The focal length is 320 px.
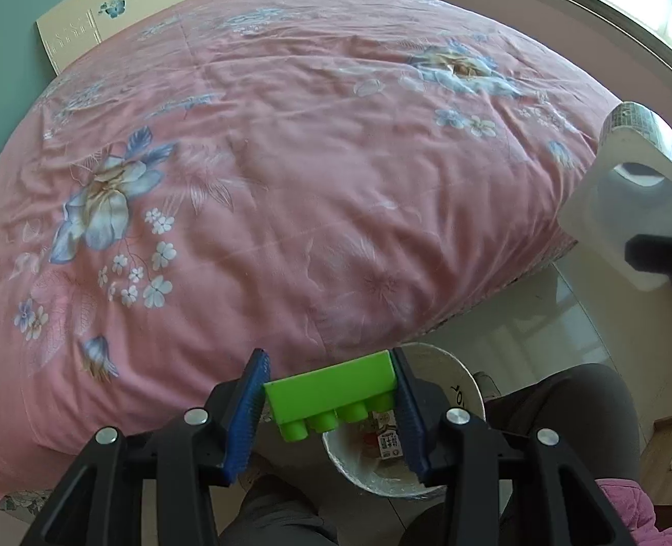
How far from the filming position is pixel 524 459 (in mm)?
60

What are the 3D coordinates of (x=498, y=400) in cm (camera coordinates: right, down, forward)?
(33.0, 25.7, 53.7)

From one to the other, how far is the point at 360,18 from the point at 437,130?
564 mm

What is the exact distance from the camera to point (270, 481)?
0.510m

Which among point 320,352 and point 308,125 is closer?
point 320,352

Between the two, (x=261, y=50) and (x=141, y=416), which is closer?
(x=141, y=416)

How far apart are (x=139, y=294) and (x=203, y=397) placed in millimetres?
115

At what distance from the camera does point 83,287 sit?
0.270m

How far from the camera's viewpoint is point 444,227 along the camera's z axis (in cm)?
29.8

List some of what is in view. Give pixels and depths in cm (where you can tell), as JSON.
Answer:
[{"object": "cup", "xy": [634, 191]}, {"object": "pink flowered cover", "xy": [276, 170], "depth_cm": 31.8}, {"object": "white bin", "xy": [470, 391], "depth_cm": 45.2}, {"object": "green toy brick", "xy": [327, 393], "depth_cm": 9.2}]

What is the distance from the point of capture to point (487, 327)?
780 mm

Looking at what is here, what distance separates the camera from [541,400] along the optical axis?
1.166 ft

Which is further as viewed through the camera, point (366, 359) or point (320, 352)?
point (320, 352)

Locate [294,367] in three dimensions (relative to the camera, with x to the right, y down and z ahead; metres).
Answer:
(-0.040, 0.090, 0.289)

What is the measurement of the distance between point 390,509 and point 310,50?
1.014 m

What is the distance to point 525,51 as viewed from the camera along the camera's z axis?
1.668ft

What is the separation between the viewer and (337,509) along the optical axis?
584 millimetres

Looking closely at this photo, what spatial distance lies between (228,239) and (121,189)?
8.20 inches
